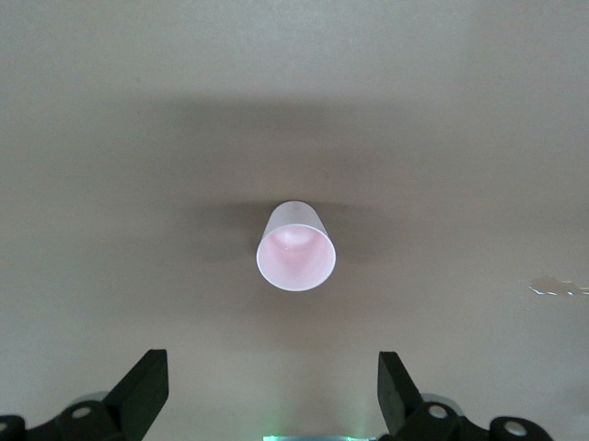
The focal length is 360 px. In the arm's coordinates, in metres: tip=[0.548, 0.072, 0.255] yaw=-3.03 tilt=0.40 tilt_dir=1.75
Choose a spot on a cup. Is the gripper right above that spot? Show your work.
Cup: pixel (295, 256)
Spot straight below the gripper: (279, 171)
Error right in the image ≈ 0.016 m
Error up in the image ≈ -0.093 m
Image right, in the arm's axes = (cos(yaw), sin(yaw)) = (cos(-3.03), sin(-3.03)) = (-0.994, -0.111)
Image up, in the arm's axes = (-sin(yaw), cos(yaw)) = (0.111, -0.994)
Move = error right × image right + error up × image up = 0.016 × (-0.994, -0.111) + (-0.093) × (0.111, -0.994) = (-0.026, 0.091) m
New position = tip + move = (0.548, 0.072) + (-0.026, 0.091) = (0.522, 0.163) m
Distance to move = √((-0.026)² + 0.091²) = 0.095 m
Lined up (within 0.02 m)? 0.095 ≥ 0.02, so no
